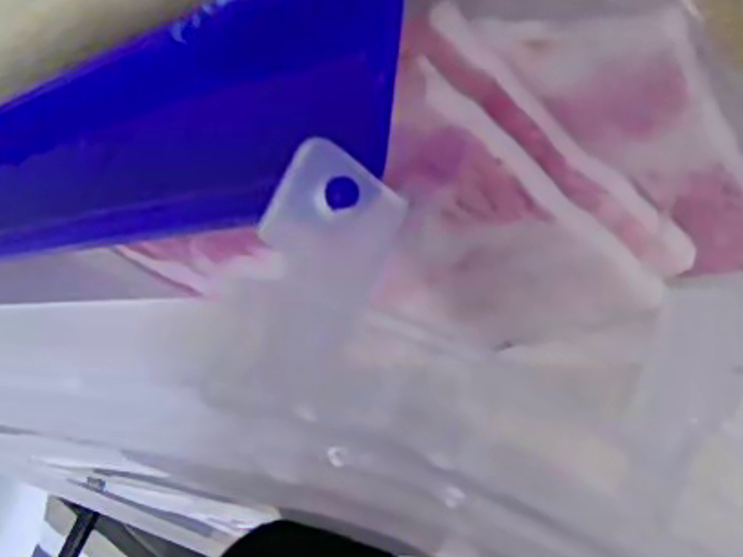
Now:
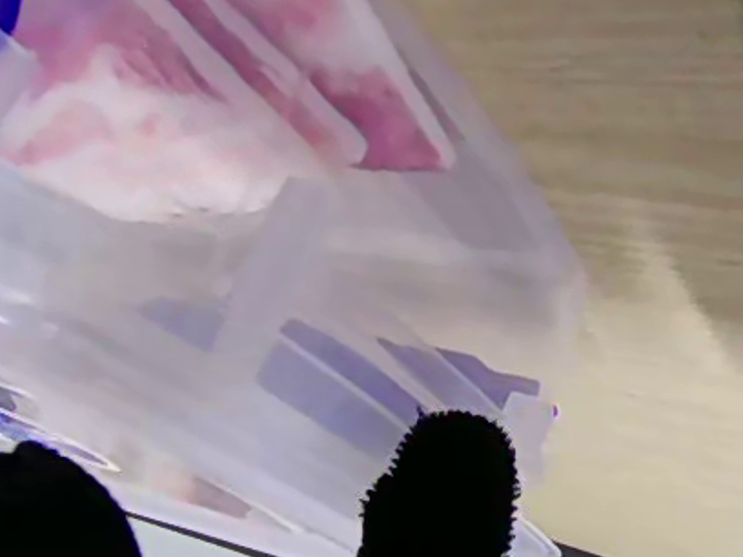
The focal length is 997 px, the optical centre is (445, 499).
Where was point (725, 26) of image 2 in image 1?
out of view
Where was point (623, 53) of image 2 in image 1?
out of view
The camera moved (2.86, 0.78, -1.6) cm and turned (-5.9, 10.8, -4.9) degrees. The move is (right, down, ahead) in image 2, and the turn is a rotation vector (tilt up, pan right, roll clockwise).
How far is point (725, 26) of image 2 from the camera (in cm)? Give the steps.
Same point in image 1: out of view, so can't triangulate
Estimated depth ~ 13.8 cm
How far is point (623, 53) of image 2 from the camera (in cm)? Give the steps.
Same point in image 1: out of view, so can't triangulate
Estimated depth ~ 15.1 cm
